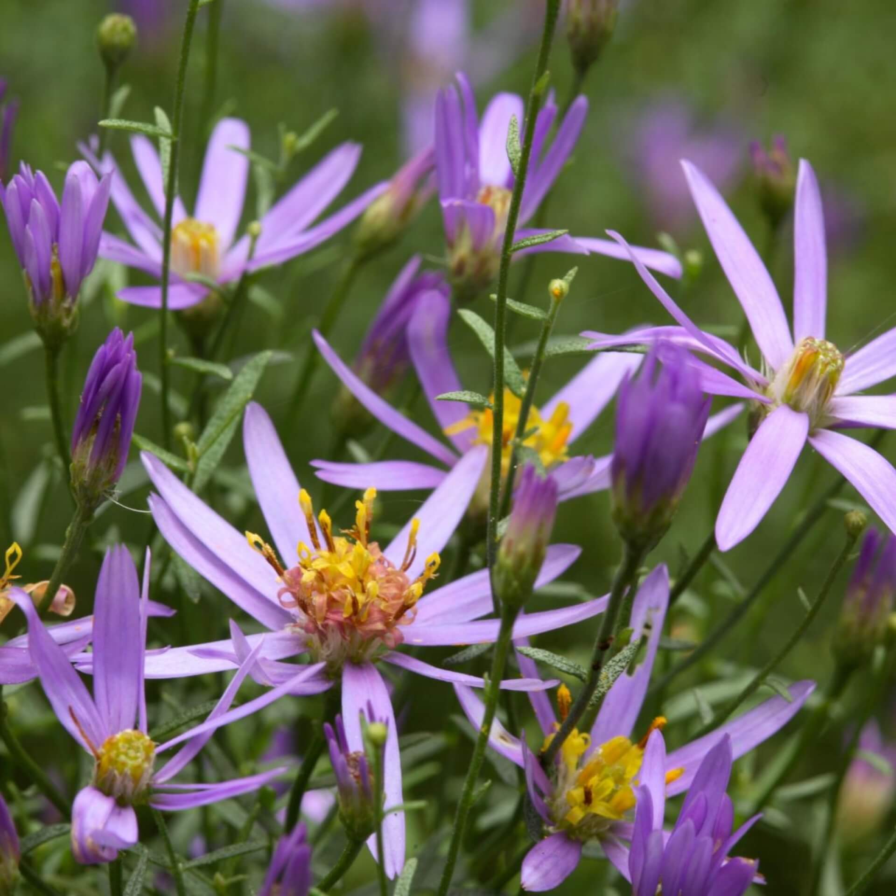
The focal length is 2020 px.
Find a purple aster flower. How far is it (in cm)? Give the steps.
Pixel: (336, 597)
Edges: (150, 507), (555, 683)
Apparent span = √((555 - 150)² + (683 - 507)²) = 442 px
Actual span ≈ 3.1 cm
Depth = focal length · actual span / apparent span = 2020 · 3.1 / 442 = 14.2 cm
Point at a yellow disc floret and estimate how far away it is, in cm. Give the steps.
Pixel: (348, 585)
Edges: (298, 499), (393, 646)
Apparent span = √((393 - 298)² + (646 - 499)²) = 175 px
Actual span ≈ 1.3 cm
Depth = focal length · actual span / apparent span = 2020 · 1.3 / 175 = 15.0 cm
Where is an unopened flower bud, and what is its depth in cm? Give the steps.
Pixel: (655, 444)
Edges: (637, 547), (673, 346)
Apparent span = √((673 - 637)² + (547 - 346)²) = 204 px
Actual span ≈ 1.2 cm
Depth = focal length · actual span / apparent span = 2020 · 1.2 / 204 = 11.9 cm
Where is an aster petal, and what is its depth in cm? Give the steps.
Pixel: (380, 703)
Edges: (358, 666), (400, 872)
Apparent span = √((400 - 358)² + (872 - 666)²) = 210 px
Actual span ≈ 1.4 cm
Depth = focal length · actual span / apparent span = 2020 · 1.4 / 210 = 13.5 cm
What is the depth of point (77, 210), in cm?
14.3
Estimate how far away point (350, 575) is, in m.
0.145
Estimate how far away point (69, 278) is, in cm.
14.6
